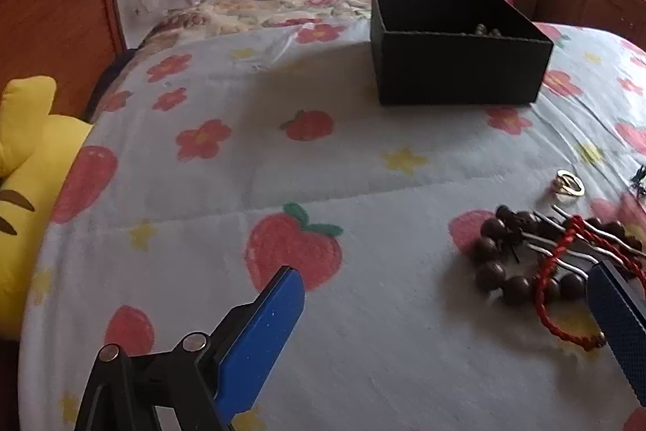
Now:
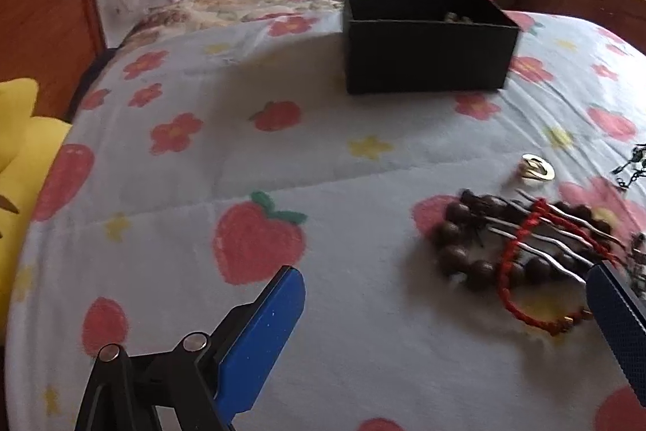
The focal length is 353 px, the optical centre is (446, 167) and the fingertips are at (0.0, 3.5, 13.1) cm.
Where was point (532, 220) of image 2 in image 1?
[568, 237]
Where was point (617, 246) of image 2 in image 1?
out of view
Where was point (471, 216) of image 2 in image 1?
[507, 232]
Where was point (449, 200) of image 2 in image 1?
[486, 216]
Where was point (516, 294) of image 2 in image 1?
[552, 310]
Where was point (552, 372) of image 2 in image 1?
[585, 386]
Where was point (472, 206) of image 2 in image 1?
[509, 222]
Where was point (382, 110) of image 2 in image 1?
[414, 123]
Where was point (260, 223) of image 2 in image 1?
[294, 235]
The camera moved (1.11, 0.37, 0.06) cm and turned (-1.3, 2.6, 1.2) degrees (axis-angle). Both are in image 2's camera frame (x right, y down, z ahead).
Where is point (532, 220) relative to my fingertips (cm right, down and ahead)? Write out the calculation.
In image 1: (568, 237)
Lens distortion: too large to triangulate
Estimated depth ≈ 16.2 cm
Right of the camera ≈ 4.1 cm
Down from the camera ≈ 2.5 cm
Offset = (right, down, depth) − fingertips = (4.1, 2.5, 16.2) − (0.0, 3.5, 13.1) = (4.1, -1.0, 3.1) cm
Between the fingers? no
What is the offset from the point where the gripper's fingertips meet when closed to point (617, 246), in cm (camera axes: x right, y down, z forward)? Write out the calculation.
In image 1: out of view, so can't triangulate
Estimated depth ≈ 18.1 cm
Right of the camera ≈ 9.8 cm
Down from the camera ≈ 4.5 cm
Offset = (right, down, depth) − fingertips = (9.8, 4.5, 18.1) − (0.0, 3.5, 13.1) = (9.8, 1.0, 5.0) cm
Between the fingers? no
